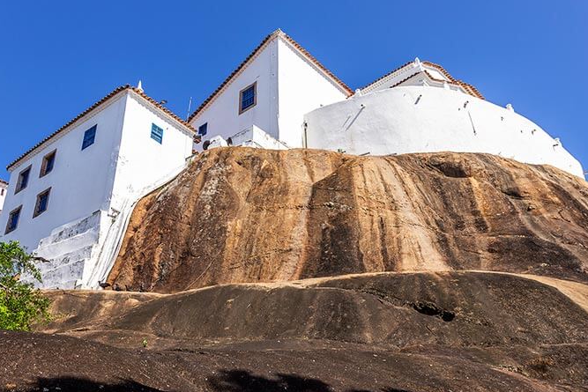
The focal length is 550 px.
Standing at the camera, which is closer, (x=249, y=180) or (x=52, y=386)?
(x=52, y=386)

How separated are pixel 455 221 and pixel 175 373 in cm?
1595

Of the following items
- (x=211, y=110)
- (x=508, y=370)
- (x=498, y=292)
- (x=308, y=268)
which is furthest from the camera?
(x=211, y=110)

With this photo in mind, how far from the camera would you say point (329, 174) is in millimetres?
23378

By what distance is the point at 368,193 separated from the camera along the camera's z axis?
21270 millimetres

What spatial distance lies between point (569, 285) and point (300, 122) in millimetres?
19237

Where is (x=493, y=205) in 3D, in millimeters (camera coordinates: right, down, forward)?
(7755, 374, 21315)

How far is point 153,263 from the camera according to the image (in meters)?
20.1

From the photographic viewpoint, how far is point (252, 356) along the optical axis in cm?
893

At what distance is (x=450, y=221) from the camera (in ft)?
69.3

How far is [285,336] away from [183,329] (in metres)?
2.92

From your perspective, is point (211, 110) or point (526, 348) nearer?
point (526, 348)

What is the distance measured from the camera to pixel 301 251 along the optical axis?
63.2 ft

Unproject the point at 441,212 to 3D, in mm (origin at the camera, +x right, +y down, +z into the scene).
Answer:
(5789, 655, 21538)

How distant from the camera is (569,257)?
1725 centimetres

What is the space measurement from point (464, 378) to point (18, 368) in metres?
6.79

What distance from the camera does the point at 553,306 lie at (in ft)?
41.3

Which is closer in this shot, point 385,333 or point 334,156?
point 385,333

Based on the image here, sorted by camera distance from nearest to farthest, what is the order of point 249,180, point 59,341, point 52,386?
point 52,386 < point 59,341 < point 249,180

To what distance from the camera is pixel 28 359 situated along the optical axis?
606 cm

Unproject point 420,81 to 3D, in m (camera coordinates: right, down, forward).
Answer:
(7.91, -7.20, 34.21)

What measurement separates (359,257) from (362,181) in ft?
14.3

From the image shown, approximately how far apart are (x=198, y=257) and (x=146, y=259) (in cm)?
212
